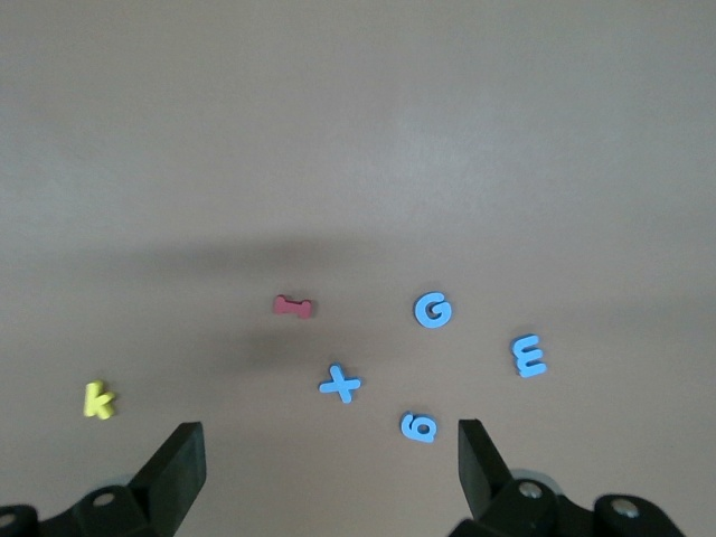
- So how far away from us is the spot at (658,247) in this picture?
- 38.5 cm.
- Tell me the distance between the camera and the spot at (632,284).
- 39.0 cm.
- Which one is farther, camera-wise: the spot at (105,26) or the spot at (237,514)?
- The spot at (237,514).
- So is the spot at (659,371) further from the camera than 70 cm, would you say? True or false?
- False.
